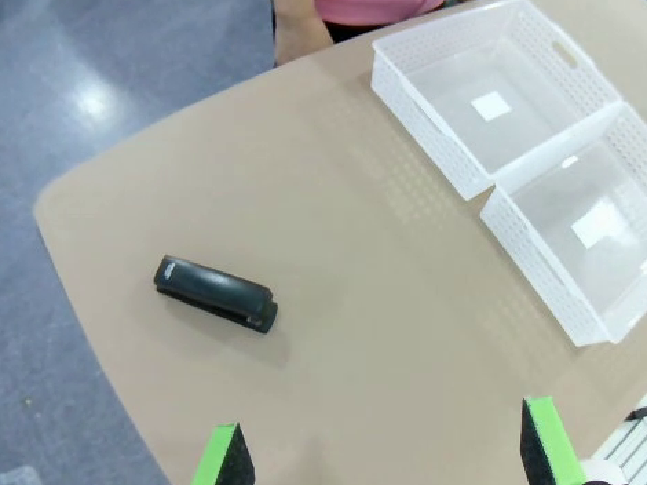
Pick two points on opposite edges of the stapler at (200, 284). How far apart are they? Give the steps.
True span ≈ 11.9 cm
Endpoints: (159, 268), (275, 314)
Span in the image = sqrt((275 - 159)^2 + (314 - 268)^2) = 125 px
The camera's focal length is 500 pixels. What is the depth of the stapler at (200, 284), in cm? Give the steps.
Distance from the camera = focal length * true span / span in the image = 500 * 11.9 / 125 = 47.6 cm
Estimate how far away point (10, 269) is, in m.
1.324
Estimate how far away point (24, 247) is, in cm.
135.3
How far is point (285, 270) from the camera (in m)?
0.507
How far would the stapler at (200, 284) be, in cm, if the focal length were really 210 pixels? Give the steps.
Distance from the camera = focal length * true span / span in the image = 210 * 11.9 / 125 = 20.0 cm
